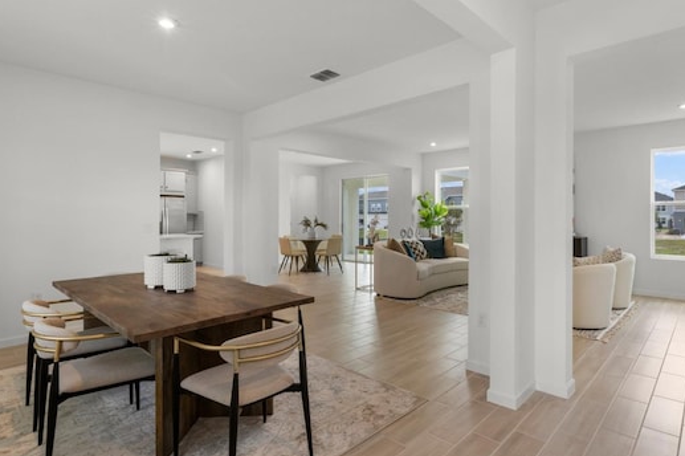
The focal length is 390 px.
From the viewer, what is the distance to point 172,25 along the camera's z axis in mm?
3124

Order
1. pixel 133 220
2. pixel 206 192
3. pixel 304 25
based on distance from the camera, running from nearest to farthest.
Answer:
pixel 304 25, pixel 133 220, pixel 206 192

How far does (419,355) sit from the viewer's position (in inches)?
142

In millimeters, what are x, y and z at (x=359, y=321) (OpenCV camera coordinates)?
(227, 1122, 4821)

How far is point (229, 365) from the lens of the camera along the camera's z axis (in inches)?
88.1

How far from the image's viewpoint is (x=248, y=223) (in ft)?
19.2

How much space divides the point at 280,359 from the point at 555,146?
2239 millimetres

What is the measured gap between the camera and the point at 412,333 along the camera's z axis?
4.29 m

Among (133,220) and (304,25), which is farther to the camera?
(133,220)

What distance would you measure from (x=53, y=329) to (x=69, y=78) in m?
3.45

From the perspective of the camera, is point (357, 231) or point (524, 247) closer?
point (524, 247)

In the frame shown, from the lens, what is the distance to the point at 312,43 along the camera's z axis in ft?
11.1

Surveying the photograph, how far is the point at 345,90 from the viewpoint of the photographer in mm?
4262

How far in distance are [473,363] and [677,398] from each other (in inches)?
54.8

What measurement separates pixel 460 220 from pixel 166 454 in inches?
308

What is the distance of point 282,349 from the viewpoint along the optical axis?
6.42ft

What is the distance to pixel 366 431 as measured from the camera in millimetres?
2364

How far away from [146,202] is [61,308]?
154 centimetres

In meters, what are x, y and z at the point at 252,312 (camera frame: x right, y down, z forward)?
(-0.46, 0.44, 2.14)

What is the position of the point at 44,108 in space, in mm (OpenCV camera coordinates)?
(-3084, -1261, 4295)

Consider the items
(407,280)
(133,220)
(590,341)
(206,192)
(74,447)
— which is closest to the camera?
(74,447)

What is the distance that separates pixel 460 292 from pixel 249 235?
3.42 m
